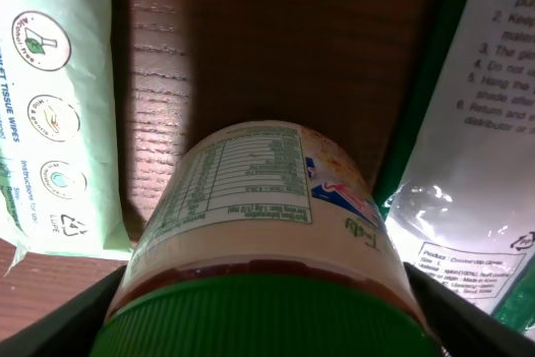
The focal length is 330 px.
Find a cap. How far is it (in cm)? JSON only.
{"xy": [250, 314], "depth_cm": 4.9}
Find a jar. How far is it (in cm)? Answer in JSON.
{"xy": [264, 276], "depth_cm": 5.4}
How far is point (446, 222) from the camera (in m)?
0.102
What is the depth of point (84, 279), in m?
0.144
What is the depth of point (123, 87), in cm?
9.8
